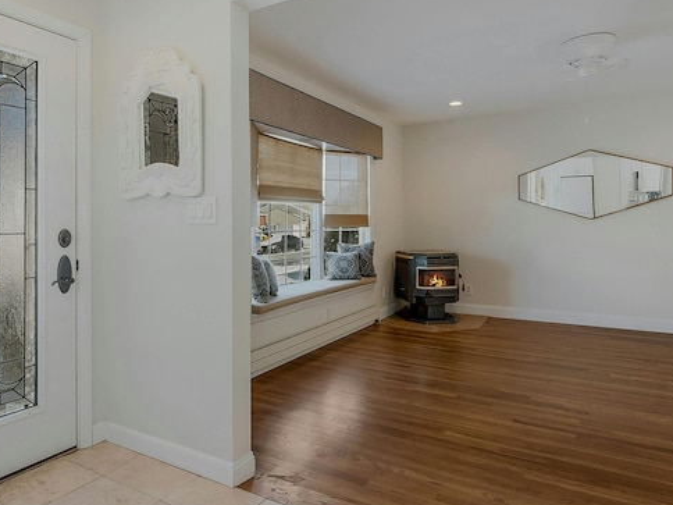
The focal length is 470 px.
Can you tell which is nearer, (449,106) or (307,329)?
(307,329)

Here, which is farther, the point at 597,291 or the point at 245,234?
the point at 597,291

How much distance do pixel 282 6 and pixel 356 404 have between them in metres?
2.68

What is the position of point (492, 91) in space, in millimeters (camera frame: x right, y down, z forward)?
(1626, -1698, 5064)

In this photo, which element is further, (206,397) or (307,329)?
(307,329)

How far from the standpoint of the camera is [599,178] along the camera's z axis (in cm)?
576

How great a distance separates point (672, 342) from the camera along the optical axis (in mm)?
5079

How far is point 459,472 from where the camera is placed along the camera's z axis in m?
2.39

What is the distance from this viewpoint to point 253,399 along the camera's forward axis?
3.30m

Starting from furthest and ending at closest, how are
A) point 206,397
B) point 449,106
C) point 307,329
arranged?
point 449,106 > point 307,329 > point 206,397

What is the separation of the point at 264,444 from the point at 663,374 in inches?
131

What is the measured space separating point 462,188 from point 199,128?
4868 millimetres

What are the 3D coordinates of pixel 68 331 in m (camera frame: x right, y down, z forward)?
(-1.43, 0.43, 2.39)

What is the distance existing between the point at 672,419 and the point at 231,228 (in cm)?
298

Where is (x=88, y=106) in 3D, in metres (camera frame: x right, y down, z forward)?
(-1.36, -0.80, 2.44)

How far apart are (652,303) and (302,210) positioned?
404cm

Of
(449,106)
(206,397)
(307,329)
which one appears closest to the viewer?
(206,397)

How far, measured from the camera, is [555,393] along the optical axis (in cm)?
357

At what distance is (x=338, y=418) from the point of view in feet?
9.89

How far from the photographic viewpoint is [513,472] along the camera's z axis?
2.41 meters

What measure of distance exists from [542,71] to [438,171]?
2216mm

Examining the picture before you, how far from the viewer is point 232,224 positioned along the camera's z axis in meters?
2.14

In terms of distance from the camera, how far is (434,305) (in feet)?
19.2
